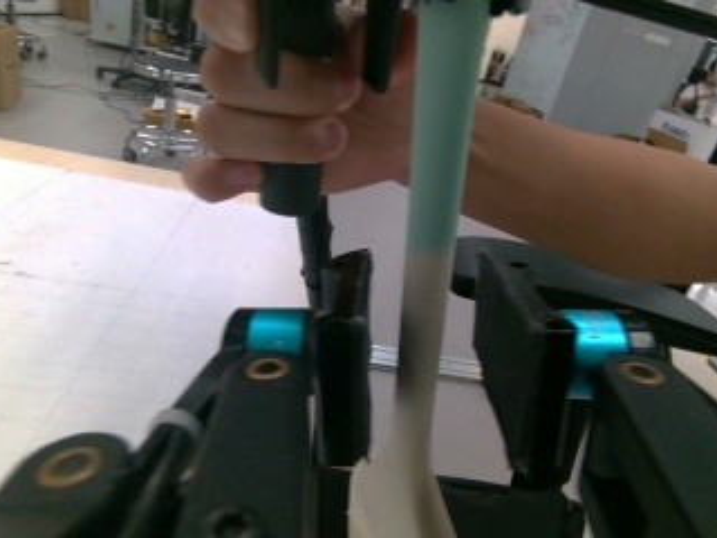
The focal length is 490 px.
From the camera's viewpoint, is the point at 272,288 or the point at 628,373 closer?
the point at 628,373

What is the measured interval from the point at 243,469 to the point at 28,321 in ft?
0.980

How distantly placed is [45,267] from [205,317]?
0.382 ft

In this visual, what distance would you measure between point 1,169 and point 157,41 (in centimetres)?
428.0

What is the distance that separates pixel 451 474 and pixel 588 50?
437.4 cm

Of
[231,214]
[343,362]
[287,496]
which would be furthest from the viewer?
[231,214]

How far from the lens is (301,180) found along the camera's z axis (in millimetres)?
180

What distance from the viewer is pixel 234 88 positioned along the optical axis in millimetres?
148

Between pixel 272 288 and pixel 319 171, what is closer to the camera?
pixel 319 171

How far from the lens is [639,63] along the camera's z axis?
142.84 inches

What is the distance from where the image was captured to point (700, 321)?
408 millimetres

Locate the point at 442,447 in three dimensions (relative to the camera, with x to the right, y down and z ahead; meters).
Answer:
(0.048, 0.100, 0.272)

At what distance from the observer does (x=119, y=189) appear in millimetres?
472

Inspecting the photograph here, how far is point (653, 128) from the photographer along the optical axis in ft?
11.600

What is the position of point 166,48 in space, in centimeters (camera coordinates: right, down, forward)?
(-158.6, -183.4, 407.8)

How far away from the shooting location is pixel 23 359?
0.263m

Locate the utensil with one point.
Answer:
(444,135)

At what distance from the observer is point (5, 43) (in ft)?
7.943
